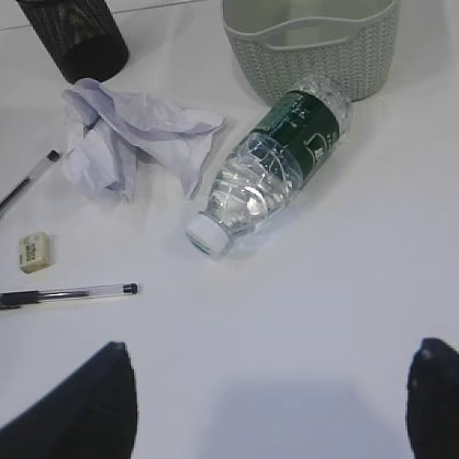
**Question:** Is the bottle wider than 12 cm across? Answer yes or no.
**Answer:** No.

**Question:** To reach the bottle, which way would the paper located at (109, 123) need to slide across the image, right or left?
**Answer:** Right.

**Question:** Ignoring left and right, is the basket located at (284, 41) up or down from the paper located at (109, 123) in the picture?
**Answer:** Up.

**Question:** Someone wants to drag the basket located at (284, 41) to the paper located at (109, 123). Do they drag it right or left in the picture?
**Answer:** Left.

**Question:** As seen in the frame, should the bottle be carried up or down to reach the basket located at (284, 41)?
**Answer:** Up.

